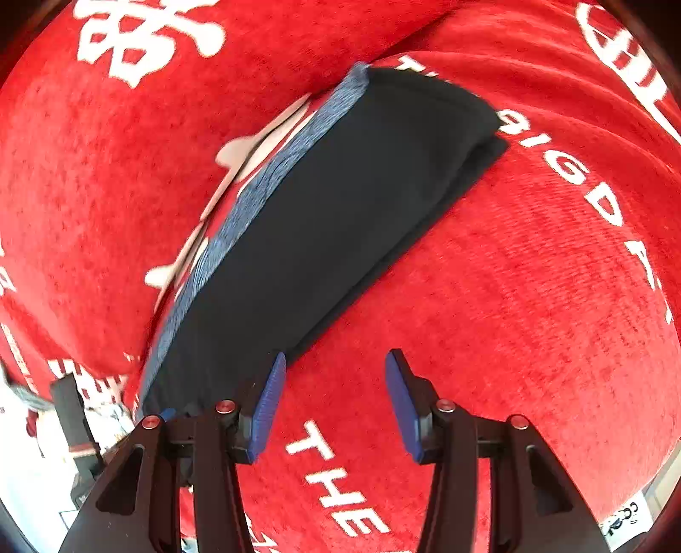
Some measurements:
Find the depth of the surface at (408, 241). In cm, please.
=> Close to 14.9 centimeters.
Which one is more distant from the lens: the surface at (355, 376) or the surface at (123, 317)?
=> The surface at (123, 317).
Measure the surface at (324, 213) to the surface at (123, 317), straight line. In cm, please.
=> Just about 35.1 centimeters.
